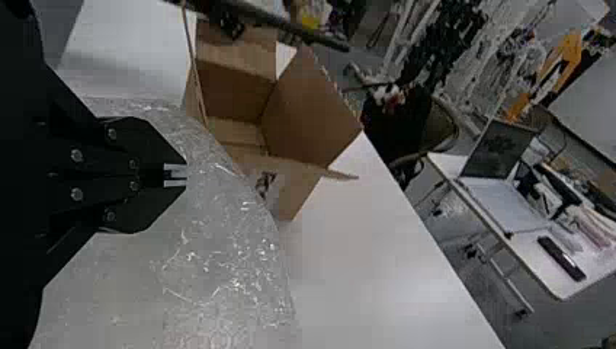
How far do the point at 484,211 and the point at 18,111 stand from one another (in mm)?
1136

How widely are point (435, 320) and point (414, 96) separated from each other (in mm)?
1129

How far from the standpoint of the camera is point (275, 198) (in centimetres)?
39.2

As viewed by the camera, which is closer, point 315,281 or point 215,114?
point 315,281

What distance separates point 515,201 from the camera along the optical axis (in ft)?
3.874

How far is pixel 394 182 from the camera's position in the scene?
67.2 centimetres

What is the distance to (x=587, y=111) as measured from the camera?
730.9cm

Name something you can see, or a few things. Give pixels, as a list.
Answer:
- wrap (218,255)

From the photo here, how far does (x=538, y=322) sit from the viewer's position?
1910 mm

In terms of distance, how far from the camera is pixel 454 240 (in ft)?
7.357

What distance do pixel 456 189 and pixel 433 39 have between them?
228.4 cm

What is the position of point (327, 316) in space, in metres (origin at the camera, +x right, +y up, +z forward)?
(0.017, -0.167, 0.367)

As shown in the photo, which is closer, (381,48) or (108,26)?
(108,26)

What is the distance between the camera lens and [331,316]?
0.370m

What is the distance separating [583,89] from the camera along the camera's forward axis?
7.277 meters

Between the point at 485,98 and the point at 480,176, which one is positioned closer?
the point at 480,176

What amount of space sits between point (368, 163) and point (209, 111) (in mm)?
340

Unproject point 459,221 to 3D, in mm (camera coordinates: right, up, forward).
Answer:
(1161, -385, 2487)
